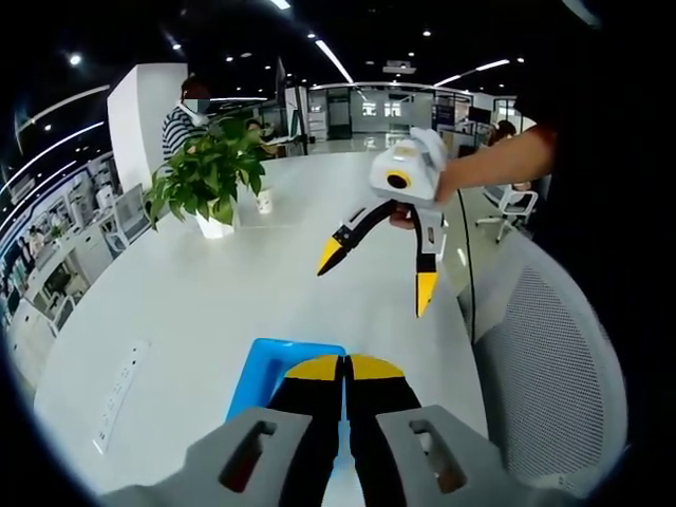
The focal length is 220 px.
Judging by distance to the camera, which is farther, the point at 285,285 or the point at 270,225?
the point at 270,225

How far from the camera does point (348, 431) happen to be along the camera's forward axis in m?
0.20

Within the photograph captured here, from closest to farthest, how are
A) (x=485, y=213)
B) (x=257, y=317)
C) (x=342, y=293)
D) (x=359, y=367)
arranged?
(x=359, y=367)
(x=257, y=317)
(x=342, y=293)
(x=485, y=213)

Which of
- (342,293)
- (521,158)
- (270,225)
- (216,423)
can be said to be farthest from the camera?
(270,225)

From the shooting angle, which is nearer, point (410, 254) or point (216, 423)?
point (216, 423)

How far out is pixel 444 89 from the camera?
424.7cm

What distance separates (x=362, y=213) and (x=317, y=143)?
5.88 meters

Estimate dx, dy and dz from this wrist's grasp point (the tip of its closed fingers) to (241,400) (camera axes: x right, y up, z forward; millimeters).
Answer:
(-121, -115, 86)

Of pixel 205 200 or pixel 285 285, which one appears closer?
pixel 285 285

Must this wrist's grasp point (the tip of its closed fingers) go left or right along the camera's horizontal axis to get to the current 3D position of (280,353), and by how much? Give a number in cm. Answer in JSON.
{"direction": "left", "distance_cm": 8.5}

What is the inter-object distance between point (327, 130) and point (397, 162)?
610.8 centimetres

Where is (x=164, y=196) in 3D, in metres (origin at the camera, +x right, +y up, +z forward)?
(-0.459, 0.148, 0.428)

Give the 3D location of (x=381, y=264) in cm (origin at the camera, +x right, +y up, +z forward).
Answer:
(8.4, -2.2, 45.6)

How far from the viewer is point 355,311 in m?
0.36

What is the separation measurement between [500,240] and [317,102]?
5.53 meters

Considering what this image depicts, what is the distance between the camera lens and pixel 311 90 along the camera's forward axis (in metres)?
4.79

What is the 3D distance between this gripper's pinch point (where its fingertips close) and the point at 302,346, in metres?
0.16

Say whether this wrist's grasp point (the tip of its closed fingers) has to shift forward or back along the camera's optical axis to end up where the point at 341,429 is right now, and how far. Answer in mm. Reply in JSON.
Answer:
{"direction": "forward", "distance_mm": 90}

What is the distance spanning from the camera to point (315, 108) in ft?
16.65

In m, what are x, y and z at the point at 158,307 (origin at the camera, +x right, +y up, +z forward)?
(-0.418, -0.123, 0.372)

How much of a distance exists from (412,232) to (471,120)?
4739mm

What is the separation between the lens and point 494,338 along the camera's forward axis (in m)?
0.27

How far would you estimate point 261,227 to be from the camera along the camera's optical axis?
2.089 feet

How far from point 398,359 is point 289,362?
0.503 feet

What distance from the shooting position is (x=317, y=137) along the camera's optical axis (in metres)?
5.49

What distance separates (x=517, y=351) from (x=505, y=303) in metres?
0.08

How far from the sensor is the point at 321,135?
5447 mm
